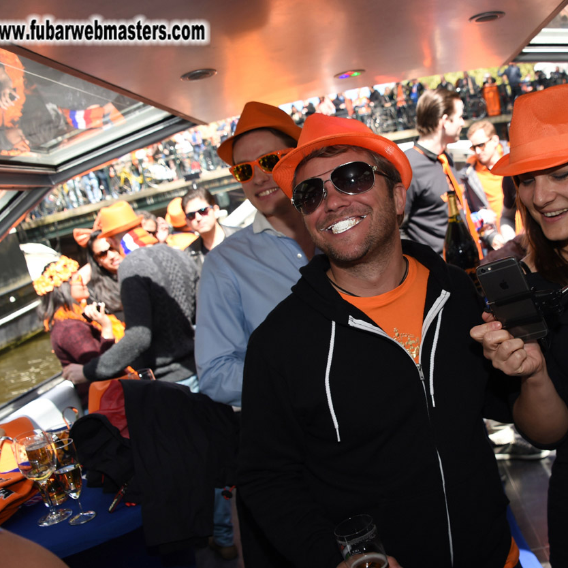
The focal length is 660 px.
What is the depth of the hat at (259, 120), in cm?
174.0
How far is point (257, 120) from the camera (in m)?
1.679
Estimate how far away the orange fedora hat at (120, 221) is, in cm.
350.0
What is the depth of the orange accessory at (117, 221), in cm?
350.0
